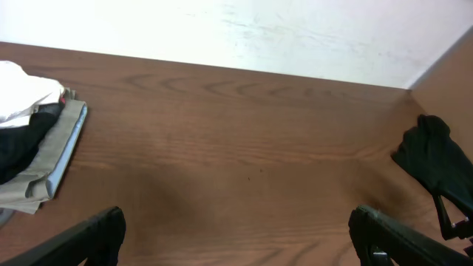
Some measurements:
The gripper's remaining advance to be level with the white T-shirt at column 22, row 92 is 29cm.
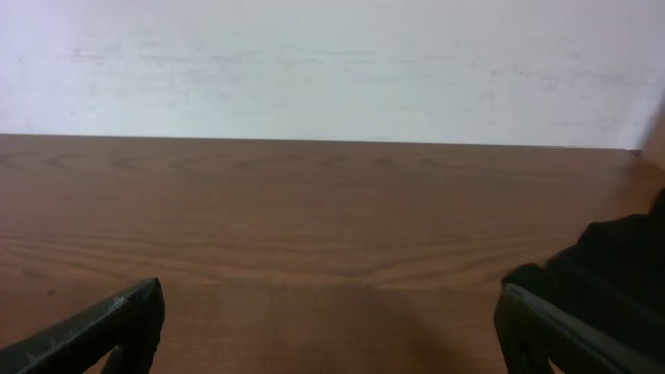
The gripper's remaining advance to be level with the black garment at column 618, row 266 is 20cm.
